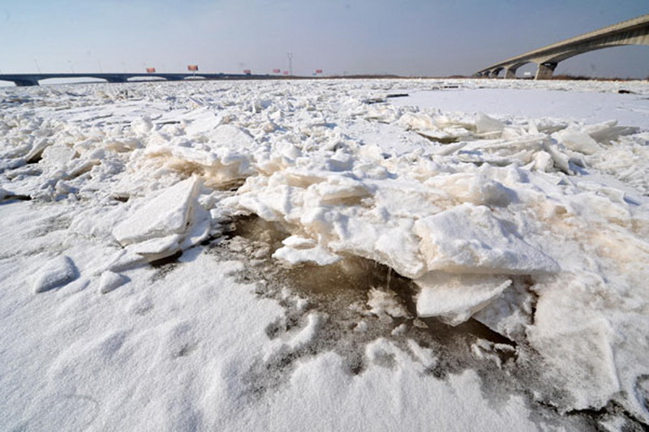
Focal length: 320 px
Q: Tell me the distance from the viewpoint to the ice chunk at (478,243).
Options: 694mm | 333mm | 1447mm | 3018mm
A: 1447mm
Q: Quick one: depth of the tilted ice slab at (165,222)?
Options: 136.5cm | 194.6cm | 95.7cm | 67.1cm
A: 194.6cm
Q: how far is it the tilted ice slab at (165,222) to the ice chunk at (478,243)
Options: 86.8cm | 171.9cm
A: 171.9cm
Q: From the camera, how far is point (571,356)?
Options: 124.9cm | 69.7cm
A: 124.9cm
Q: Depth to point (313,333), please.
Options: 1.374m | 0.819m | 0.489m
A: 1.374m
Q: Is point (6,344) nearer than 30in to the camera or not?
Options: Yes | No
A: No
